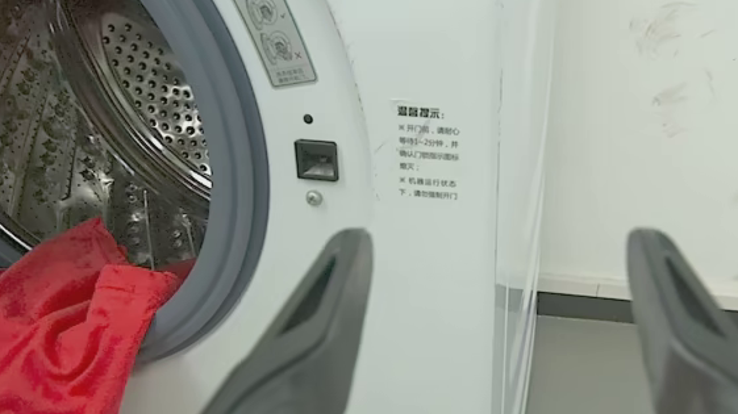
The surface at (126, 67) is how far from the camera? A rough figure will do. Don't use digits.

Eighty-five centimetres.

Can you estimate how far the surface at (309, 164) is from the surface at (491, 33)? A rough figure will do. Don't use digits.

Thirteen centimetres.

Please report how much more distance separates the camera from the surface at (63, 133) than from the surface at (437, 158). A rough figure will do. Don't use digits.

Fifty-one centimetres.

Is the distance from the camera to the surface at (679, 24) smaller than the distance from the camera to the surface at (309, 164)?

No.

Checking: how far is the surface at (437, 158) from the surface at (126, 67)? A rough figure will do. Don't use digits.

Sixty-four centimetres.

